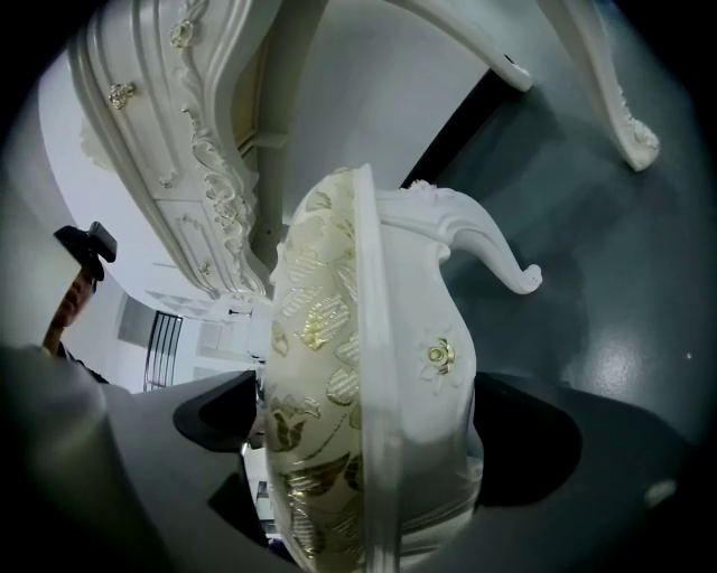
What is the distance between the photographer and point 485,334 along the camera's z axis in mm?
328

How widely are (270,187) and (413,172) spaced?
0.52m

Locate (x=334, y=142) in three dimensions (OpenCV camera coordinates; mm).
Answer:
(-80, -476, 435)

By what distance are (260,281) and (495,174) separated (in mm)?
702

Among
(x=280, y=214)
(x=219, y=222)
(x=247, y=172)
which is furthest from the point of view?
(x=280, y=214)

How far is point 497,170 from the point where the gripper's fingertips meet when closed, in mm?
565

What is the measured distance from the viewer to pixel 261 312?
1.24m

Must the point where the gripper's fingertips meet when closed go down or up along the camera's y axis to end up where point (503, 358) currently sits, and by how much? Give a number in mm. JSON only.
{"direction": "down", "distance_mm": 89}

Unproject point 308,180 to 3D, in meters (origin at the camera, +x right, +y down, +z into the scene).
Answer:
(-0.192, -0.421, 0.561)

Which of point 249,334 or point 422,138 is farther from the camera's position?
point 249,334

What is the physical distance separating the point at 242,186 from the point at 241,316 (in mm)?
1385

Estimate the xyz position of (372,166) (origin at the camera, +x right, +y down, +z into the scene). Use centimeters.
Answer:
(4.7, -44.7, 52.1)

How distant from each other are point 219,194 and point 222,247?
5.96 inches

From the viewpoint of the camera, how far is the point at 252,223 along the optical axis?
0.27 metres

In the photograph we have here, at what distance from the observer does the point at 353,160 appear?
0.50 metres

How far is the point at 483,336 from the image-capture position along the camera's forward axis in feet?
1.09

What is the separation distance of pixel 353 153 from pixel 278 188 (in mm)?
284

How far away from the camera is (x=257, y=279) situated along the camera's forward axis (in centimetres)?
41.3

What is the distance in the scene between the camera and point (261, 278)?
16.70 inches

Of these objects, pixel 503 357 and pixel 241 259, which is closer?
pixel 503 357

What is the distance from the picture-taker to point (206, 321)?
1388mm

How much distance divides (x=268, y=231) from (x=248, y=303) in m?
0.82

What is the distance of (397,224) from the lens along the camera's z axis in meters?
0.09

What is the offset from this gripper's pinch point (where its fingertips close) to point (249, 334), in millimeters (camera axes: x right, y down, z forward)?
(-826, 273, 1023)

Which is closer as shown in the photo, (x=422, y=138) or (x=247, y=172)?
(x=247, y=172)

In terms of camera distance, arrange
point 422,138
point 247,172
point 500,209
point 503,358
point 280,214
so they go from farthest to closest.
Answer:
1. point 280,214
2. point 422,138
3. point 500,209
4. point 503,358
5. point 247,172

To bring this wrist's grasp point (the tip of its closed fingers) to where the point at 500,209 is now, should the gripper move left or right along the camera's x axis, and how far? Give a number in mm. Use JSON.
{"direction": "right", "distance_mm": 352}
